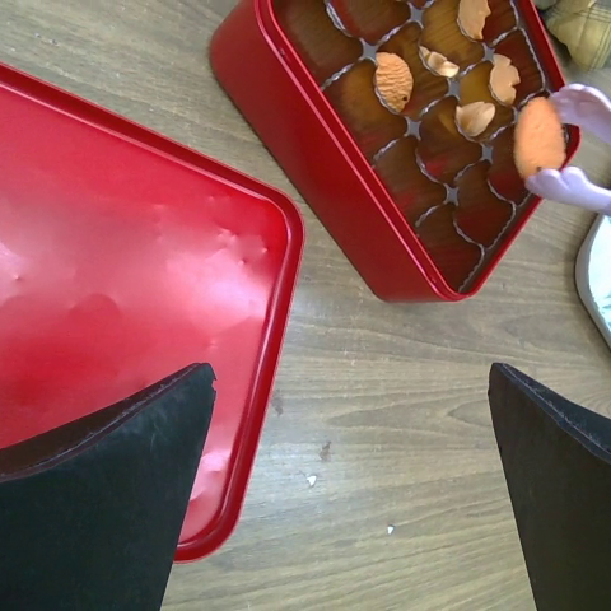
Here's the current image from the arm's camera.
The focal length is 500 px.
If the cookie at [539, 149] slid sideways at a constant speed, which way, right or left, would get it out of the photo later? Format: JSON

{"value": "left"}

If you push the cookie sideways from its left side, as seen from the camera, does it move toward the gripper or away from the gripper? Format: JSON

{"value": "away from the gripper"}

